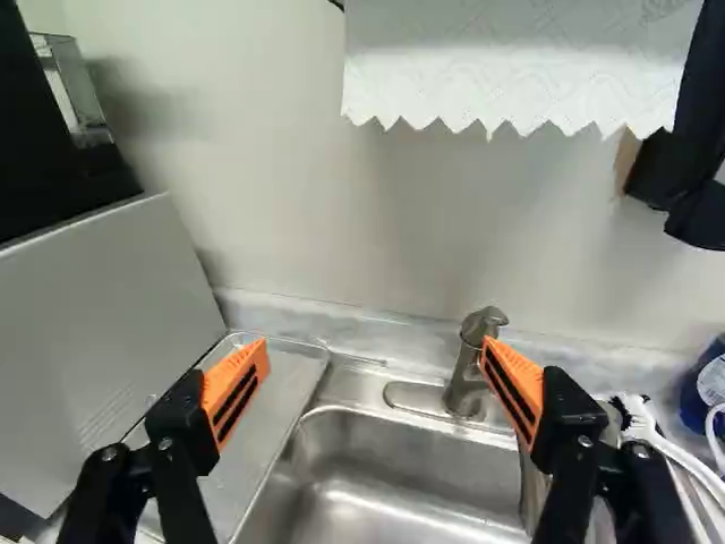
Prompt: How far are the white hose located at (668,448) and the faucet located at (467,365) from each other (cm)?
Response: About 31.2 cm.

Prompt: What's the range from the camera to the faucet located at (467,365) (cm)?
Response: Roughly 38.0 cm from the viewpoint.

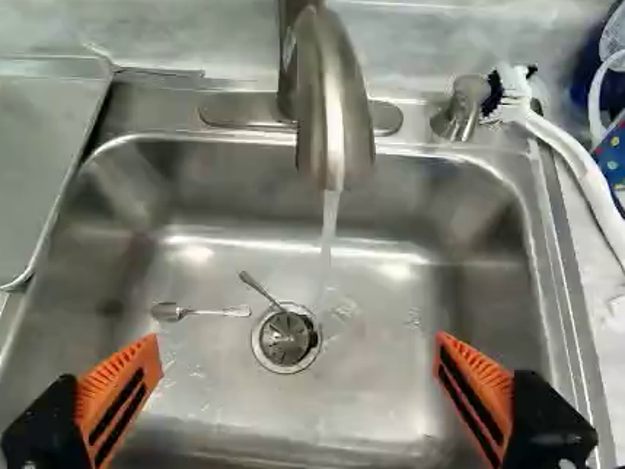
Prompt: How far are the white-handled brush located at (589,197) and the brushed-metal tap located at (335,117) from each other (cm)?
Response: About 35.7 cm.

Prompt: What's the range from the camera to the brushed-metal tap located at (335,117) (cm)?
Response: Roughly 21.0 cm from the viewpoint.

